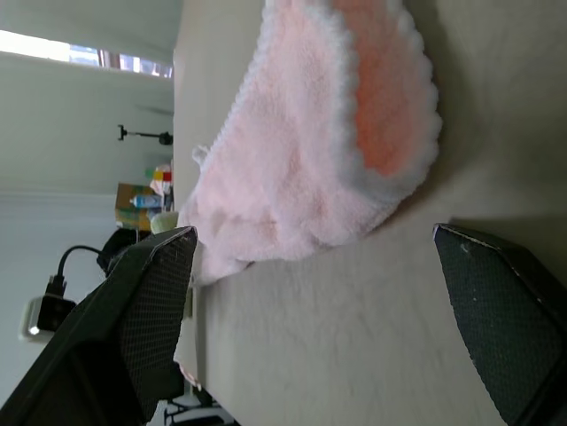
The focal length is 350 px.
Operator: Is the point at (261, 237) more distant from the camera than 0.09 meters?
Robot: Yes.
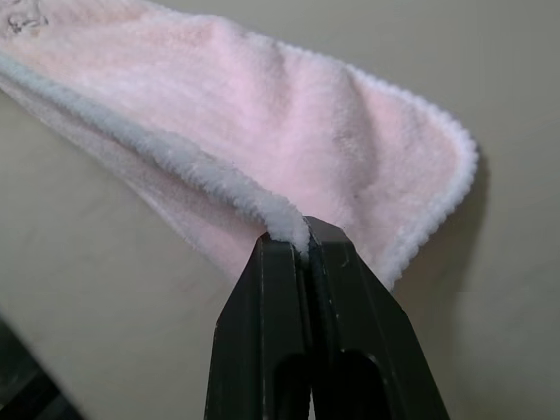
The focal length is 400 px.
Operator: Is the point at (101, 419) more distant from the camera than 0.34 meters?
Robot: No.
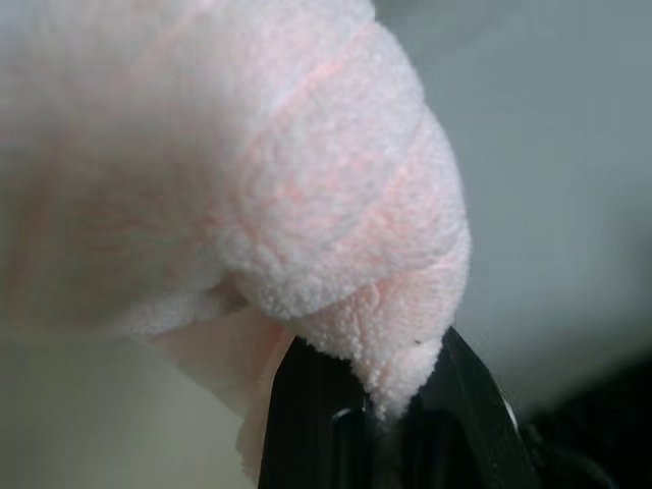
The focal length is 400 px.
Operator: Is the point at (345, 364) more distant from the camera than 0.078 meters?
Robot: No.
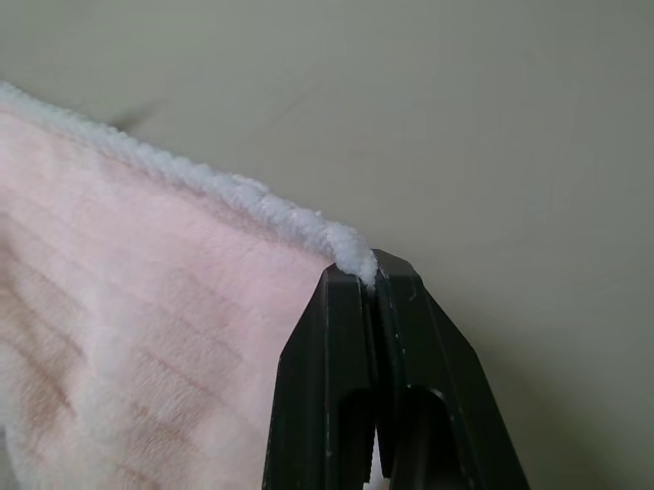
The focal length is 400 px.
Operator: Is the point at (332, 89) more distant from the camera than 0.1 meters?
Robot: Yes.
